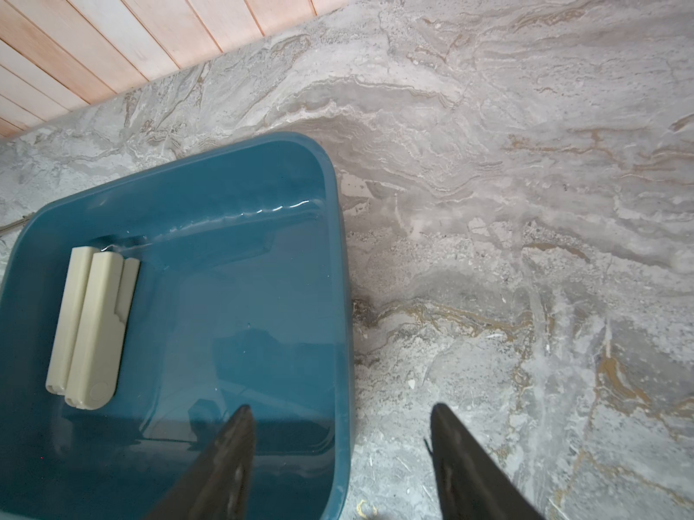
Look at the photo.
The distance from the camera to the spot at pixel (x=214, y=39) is 38cm.
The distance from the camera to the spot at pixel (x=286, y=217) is 28cm.
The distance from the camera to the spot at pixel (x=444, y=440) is 8cm.
